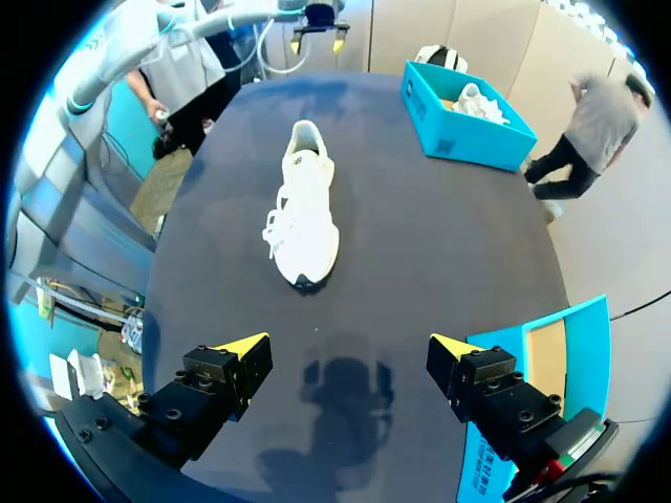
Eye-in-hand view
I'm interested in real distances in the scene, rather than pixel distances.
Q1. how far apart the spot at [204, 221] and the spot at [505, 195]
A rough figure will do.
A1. 71 cm

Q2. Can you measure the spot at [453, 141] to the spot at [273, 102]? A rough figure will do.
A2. 59 cm

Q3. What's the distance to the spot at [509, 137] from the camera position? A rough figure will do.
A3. 37 cm

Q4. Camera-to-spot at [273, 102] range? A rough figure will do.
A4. 58 cm

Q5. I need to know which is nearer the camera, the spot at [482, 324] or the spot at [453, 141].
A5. The spot at [482, 324]

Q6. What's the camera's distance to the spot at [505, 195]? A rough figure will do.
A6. 44 cm

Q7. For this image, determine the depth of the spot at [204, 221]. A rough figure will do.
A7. 40 cm

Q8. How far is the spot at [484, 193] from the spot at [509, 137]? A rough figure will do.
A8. 17 cm

